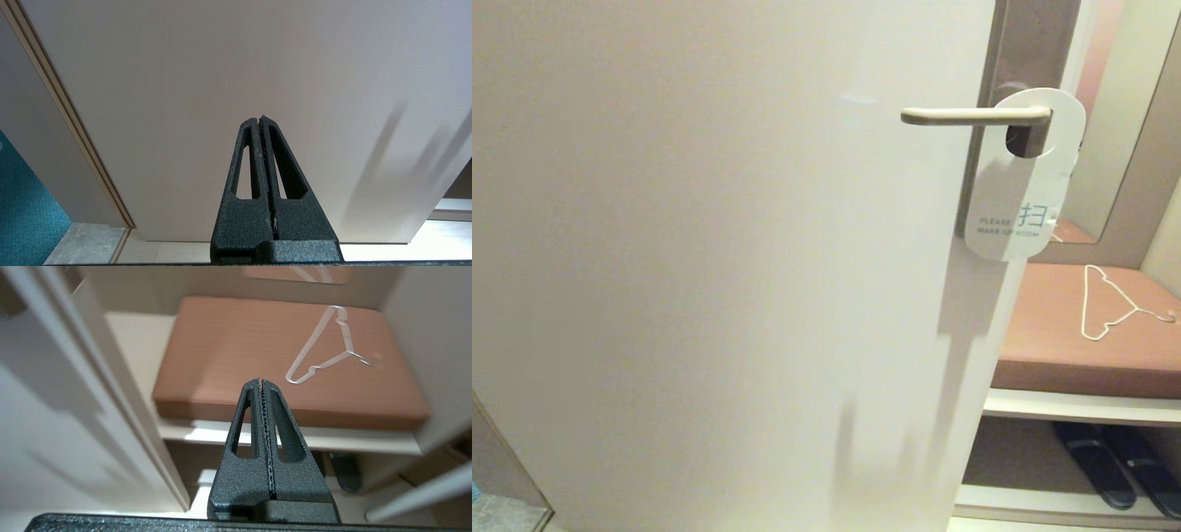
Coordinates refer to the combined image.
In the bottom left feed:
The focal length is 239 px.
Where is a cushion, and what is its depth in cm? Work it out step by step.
Position in the image: (236, 355)
Endpoints: (164, 356), (408, 370)
Size in pixels = sqrt((408 - 164)^2 + (370 - 356)^2) = 244 px
Real size ≈ 67.4 cm
Depth = focal length * real size / size in pixels = 239 * 67.4 / 244 = 66.0 cm
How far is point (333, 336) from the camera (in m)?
0.718
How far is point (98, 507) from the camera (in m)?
0.785
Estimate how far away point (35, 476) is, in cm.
54.5
